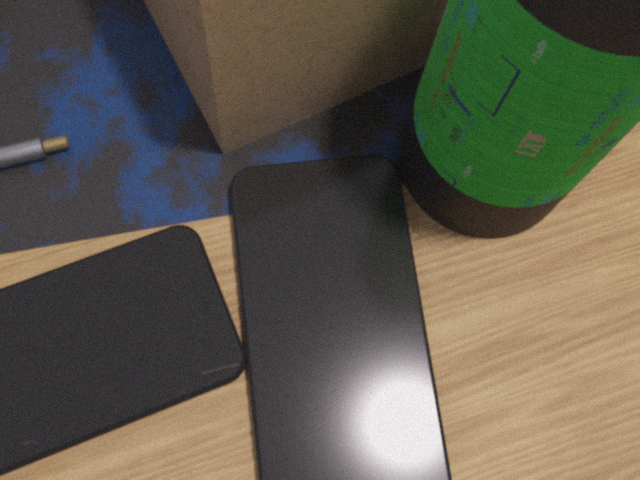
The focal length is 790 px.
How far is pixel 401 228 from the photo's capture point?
1.091 ft

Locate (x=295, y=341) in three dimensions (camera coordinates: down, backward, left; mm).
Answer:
(41, -315, 10)

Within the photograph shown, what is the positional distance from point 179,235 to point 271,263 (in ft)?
0.132

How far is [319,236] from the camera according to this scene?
1.081 ft

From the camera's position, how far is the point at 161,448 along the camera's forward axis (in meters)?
0.308

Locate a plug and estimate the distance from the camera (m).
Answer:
[30,150], 0.334 m

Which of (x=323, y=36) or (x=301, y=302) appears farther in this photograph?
(x=301, y=302)

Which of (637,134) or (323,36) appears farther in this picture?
(637,134)

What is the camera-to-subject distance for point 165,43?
36.3 centimetres

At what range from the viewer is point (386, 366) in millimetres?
314

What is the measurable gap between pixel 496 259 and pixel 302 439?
11.4 centimetres

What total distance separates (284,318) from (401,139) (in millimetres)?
96

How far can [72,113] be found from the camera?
0.350 metres

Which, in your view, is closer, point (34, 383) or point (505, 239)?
point (34, 383)

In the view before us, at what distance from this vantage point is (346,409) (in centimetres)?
30.8

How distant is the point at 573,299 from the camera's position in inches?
13.23

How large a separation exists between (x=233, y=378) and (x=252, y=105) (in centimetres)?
11.0

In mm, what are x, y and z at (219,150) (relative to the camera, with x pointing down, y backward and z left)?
(-40, -348, 44)
